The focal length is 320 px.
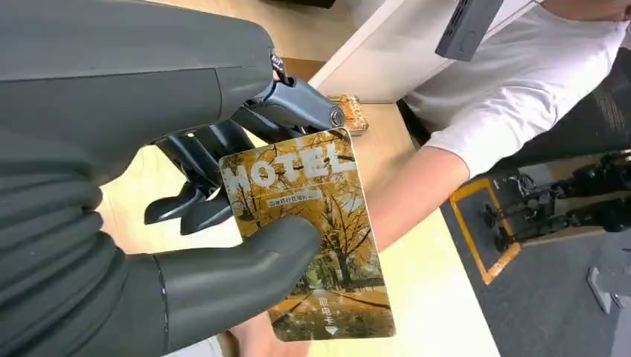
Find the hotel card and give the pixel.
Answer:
(342, 242)

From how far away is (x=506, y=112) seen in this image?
0.36 m

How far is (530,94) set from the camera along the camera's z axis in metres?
0.36
